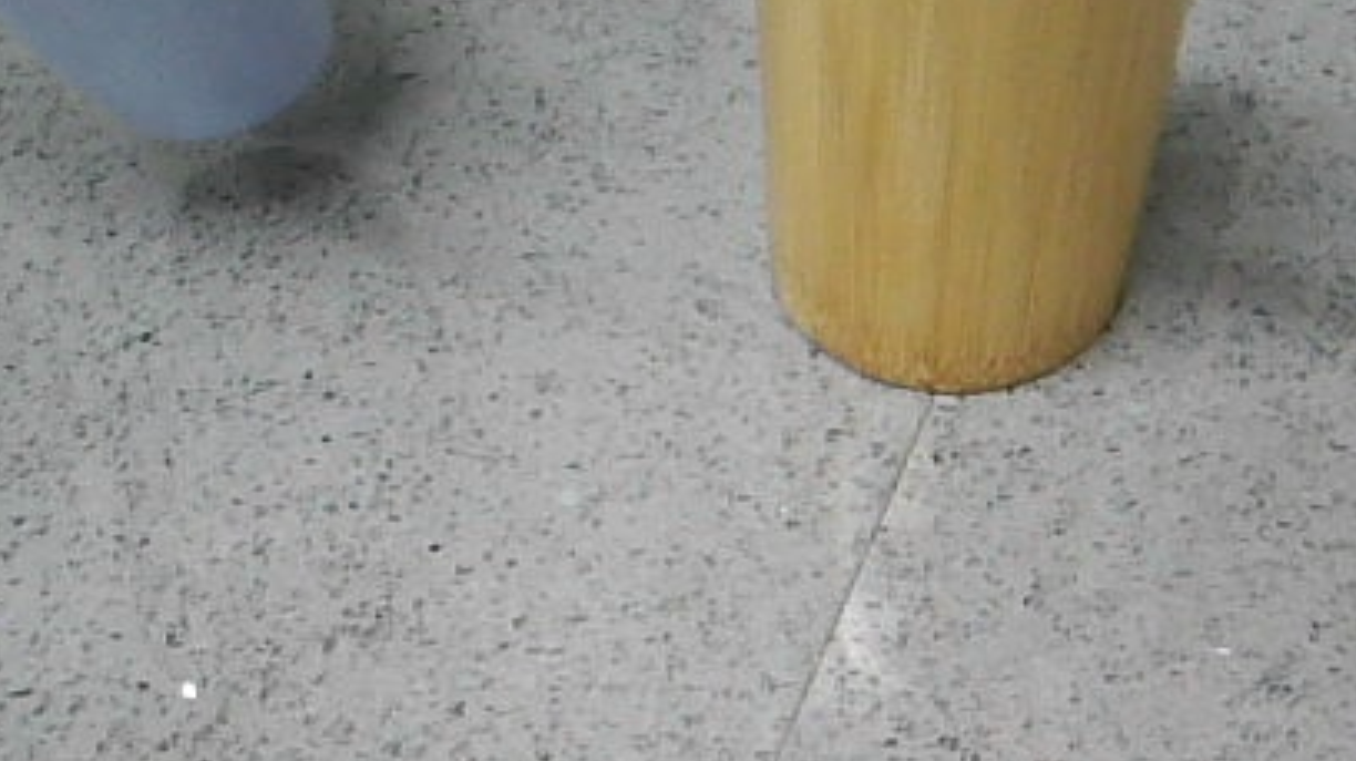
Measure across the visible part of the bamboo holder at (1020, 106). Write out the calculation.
Actual size ≈ 7.4 cm
Edges: (766, 106), (1161, 106)
Size in pixels = 1161 - 766 = 395 px
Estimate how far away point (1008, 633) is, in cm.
31.6
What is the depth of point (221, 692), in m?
0.307
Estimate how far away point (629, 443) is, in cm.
34.1
